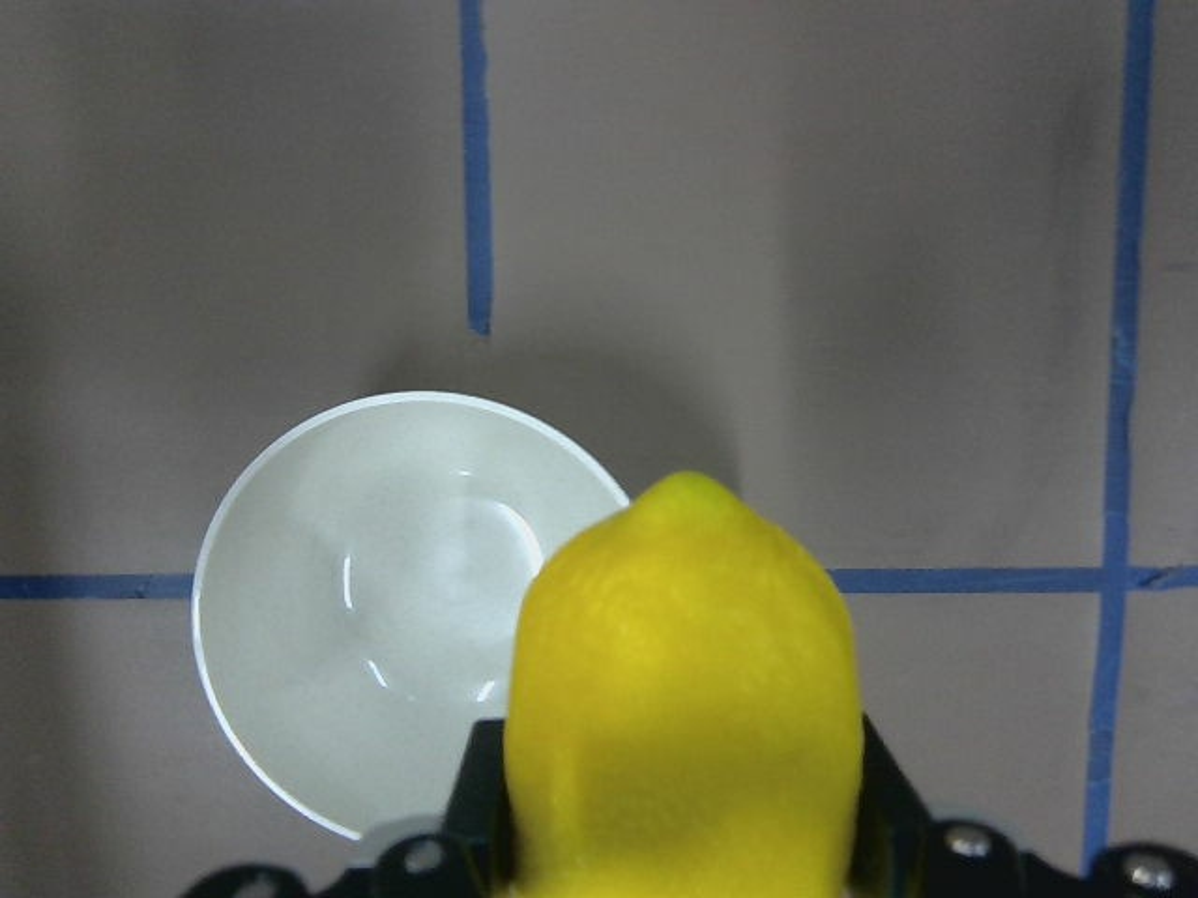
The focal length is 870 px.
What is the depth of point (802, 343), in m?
0.328
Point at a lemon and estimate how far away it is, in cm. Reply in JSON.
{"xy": [684, 738], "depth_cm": 11.8}
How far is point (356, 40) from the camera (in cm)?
31.5
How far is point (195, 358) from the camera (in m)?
0.331
